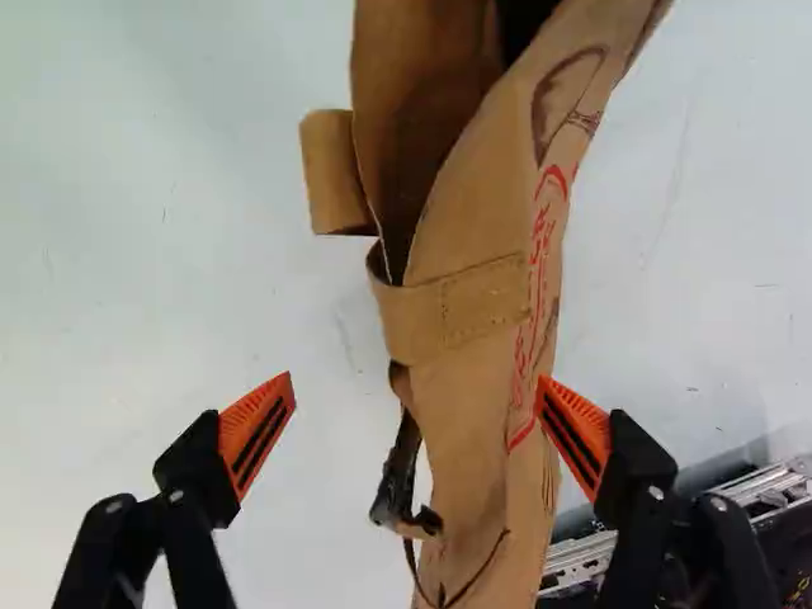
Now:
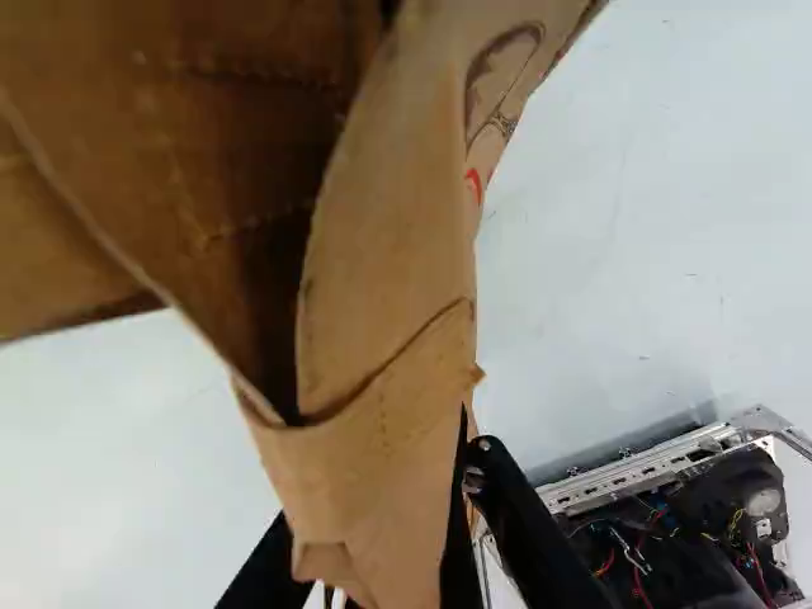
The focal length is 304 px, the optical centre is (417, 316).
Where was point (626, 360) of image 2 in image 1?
[670, 393]
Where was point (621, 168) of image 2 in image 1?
[682, 143]
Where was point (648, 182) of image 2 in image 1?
[716, 163]
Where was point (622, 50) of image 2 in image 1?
out of view
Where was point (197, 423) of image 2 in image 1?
[133, 471]
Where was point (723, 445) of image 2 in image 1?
[788, 498]
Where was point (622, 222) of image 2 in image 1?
[679, 217]
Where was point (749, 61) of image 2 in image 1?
out of view
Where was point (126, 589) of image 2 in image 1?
out of view
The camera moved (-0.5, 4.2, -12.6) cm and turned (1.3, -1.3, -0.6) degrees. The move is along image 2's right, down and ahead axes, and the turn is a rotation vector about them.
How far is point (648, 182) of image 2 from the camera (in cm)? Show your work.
Match in image 1: (716, 163)
Lens distortion: too large to triangulate
Depth ~ 45.0 cm
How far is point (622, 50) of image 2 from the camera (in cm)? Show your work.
Match in image 1: out of view, so can't triangulate
Depth ~ 39.9 cm
